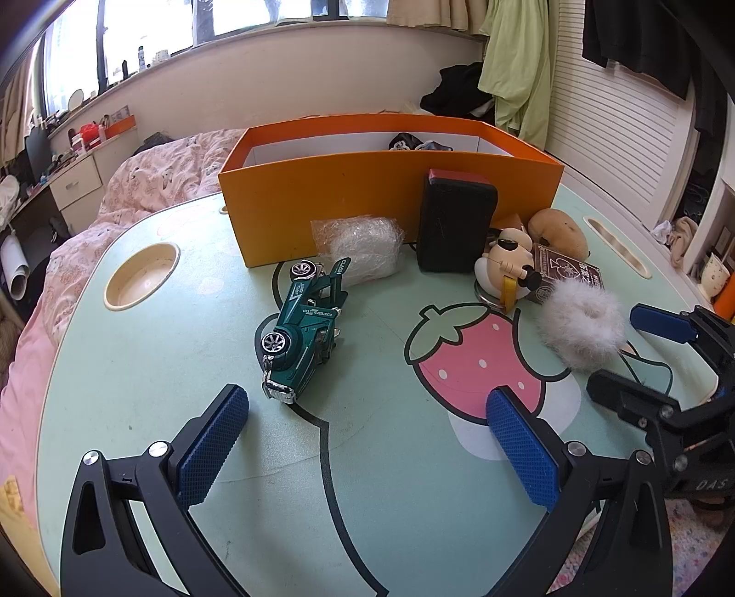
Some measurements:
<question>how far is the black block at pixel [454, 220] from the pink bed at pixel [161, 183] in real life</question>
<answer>86.5 centimeters</answer>
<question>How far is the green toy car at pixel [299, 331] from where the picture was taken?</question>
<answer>10.5 centimeters</answer>
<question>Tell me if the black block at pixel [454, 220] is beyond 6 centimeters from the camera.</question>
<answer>Yes</answer>
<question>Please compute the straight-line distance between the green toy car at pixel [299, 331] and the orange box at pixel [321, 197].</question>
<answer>7.8 centimeters</answer>
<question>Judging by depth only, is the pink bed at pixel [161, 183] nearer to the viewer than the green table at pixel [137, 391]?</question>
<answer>No</answer>
